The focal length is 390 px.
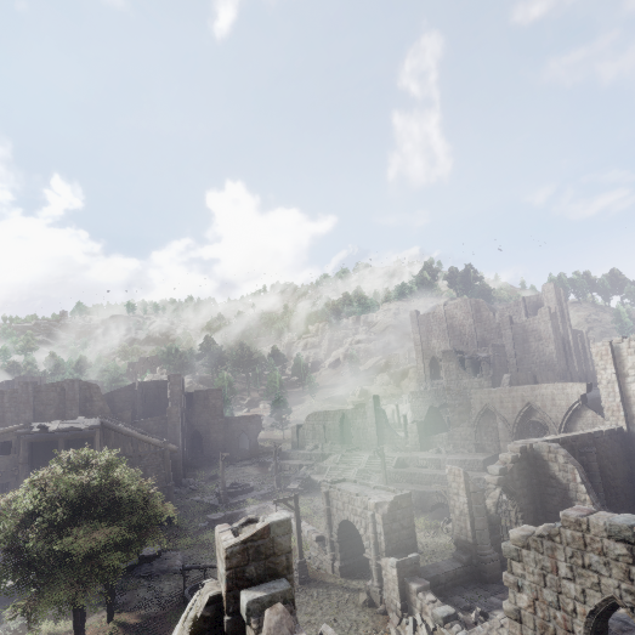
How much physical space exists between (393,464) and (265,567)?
33.3 metres

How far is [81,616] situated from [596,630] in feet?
60.9

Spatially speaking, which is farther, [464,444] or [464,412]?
[464,412]

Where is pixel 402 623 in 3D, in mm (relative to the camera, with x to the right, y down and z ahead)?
(3725, 13467, 15977)

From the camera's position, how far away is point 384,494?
66.6 feet

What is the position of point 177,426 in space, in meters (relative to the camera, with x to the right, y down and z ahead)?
(-15.73, 12.61, 43.13)

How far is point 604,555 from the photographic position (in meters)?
9.44

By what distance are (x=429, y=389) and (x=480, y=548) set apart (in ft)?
134

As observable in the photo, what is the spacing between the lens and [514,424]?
33.4 metres

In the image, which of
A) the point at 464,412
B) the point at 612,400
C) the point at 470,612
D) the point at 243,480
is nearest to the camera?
the point at 470,612

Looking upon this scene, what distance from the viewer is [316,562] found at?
75.9 feet

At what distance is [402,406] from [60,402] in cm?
5519

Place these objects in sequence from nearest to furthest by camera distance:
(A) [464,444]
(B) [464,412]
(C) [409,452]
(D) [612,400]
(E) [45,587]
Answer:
(E) [45,587], (D) [612,400], (A) [464,444], (C) [409,452], (B) [464,412]

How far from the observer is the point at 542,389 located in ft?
104

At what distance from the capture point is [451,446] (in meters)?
37.9

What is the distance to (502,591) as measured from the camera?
56.5ft

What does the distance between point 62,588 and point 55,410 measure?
34488 mm

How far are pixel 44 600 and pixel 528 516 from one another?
74.7 feet

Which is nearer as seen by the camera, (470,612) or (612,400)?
(470,612)

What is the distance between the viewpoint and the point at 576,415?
2953 centimetres

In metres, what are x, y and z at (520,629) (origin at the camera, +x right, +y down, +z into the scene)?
(6.37, 9.85, 11.42)

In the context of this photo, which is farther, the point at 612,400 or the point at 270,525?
the point at 612,400

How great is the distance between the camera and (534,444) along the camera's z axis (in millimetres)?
21956
